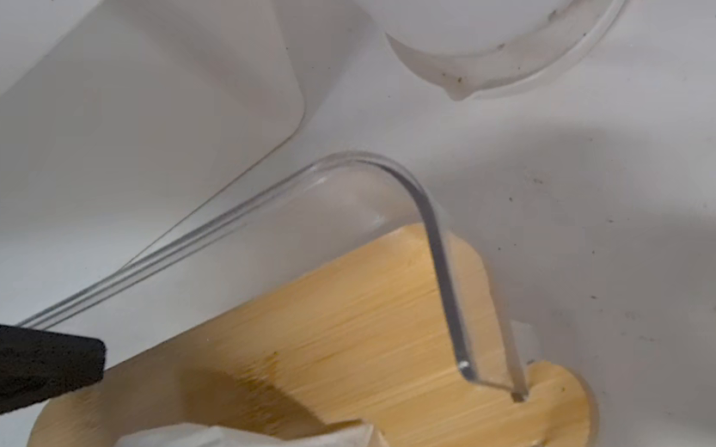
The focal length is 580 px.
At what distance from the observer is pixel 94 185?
30.0 centimetres

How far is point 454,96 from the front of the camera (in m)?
0.254

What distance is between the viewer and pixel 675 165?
0.189 metres

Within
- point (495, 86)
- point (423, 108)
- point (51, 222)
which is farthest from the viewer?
point (51, 222)

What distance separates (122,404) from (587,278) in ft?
0.483

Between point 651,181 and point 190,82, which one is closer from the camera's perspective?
point 651,181

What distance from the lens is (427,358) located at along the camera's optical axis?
0.129 meters

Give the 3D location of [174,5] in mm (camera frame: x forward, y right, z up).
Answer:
(254, -62, 74)

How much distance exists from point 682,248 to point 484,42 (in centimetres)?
9.9

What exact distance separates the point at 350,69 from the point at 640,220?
160 mm

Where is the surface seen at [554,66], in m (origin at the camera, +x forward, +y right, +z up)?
(0.224, 0.078, 0.058)

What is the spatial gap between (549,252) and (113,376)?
14.1 centimetres

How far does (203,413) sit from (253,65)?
0.162 metres

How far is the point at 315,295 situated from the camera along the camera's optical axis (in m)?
0.151

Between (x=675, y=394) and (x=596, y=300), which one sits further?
(x=596, y=300)

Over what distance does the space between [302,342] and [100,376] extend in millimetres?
57

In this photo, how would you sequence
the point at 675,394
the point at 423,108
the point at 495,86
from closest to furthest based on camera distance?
the point at 675,394
the point at 495,86
the point at 423,108

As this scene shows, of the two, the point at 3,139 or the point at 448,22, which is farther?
the point at 3,139

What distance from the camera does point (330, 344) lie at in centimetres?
14.4

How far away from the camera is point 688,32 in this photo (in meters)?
0.200

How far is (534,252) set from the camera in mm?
212

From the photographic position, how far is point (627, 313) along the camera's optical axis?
18.4 centimetres

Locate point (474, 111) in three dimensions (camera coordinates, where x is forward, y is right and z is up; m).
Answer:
(0.247, 0.051, 0.044)
